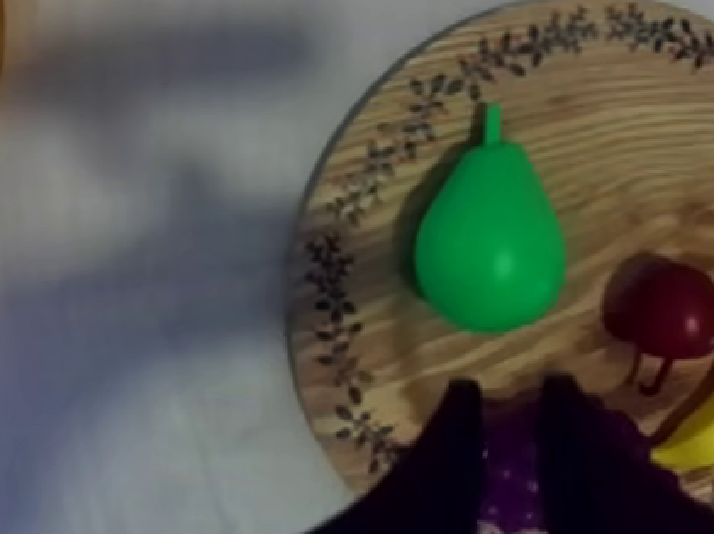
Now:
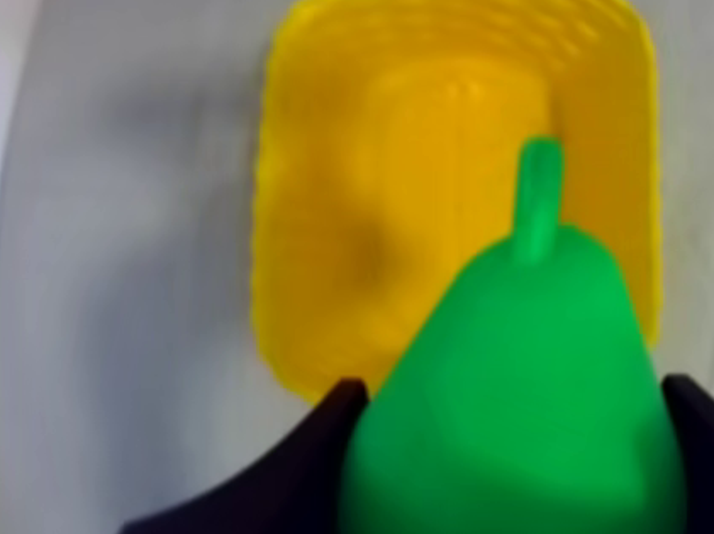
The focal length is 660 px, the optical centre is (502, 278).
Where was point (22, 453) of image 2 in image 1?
out of view
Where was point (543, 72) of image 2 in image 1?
out of view
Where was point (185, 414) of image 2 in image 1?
out of view
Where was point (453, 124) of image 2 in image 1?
out of view
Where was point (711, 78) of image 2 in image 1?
out of view
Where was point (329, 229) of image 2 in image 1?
out of view
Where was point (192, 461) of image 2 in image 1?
out of view
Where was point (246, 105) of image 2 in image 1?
out of view
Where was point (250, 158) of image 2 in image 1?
out of view
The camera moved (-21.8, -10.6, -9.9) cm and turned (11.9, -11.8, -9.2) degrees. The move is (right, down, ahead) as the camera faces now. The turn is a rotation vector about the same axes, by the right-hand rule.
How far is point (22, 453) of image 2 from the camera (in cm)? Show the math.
In image 1: out of view, so can't triangulate
Estimated depth ≈ 38.5 cm
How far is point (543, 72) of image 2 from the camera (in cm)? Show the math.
In image 1: out of view, so can't triangulate
Estimated depth ≈ 39.1 cm
